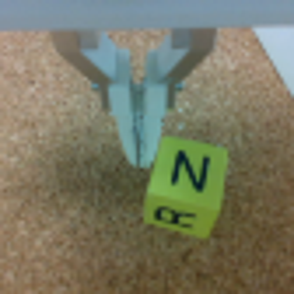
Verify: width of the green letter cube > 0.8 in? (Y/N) Y
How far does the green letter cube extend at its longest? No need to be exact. about 2 in
